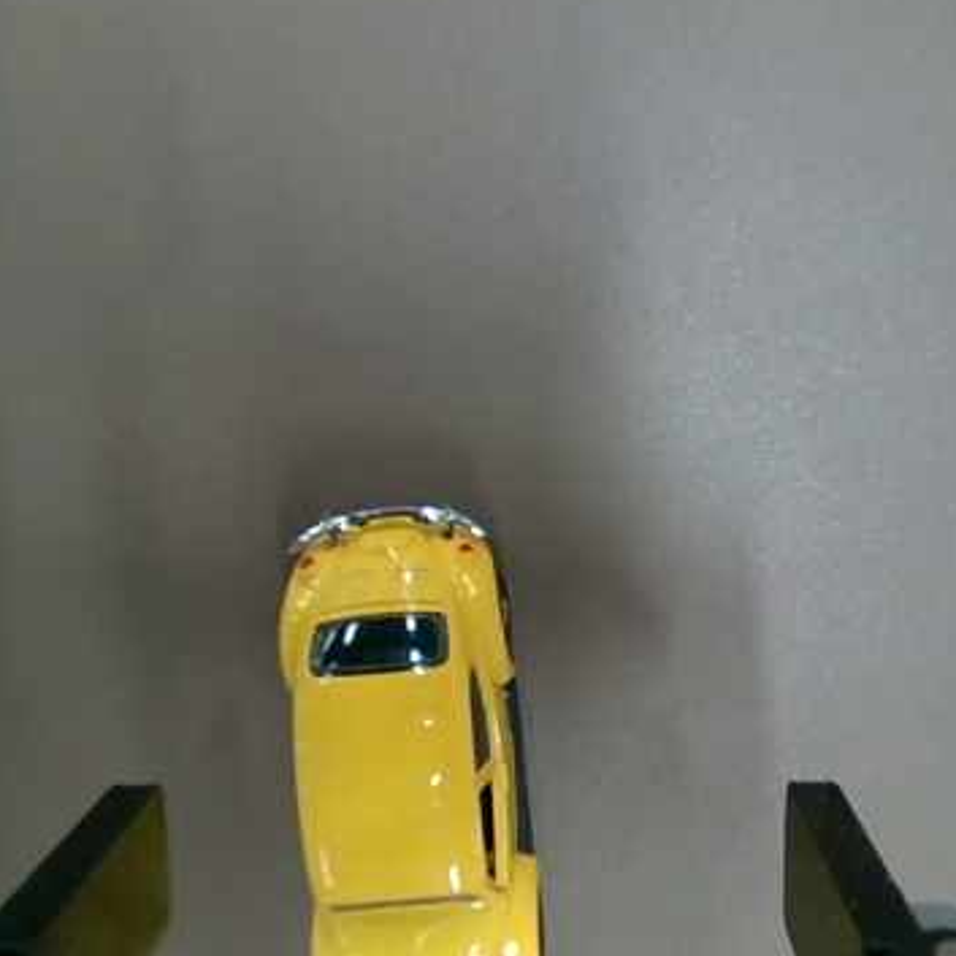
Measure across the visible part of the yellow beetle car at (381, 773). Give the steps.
True span ≈ 3.9 cm
Endpoints: (295, 782), (522, 759)
Span in the image = √((522 - 295)² + (782 - 759)²) = 228 px
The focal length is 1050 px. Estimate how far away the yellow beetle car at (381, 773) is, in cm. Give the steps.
Distance = focal length × true span / span in the image = 1050 × 3.9 / 228 = 18.0 cm
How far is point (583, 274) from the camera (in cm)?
20.9
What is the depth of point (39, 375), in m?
0.215
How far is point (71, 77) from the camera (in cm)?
21.1
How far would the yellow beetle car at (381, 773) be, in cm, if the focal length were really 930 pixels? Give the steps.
Distance = focal length × true span / span in the image = 930 × 3.9 / 228 = 15.9 cm
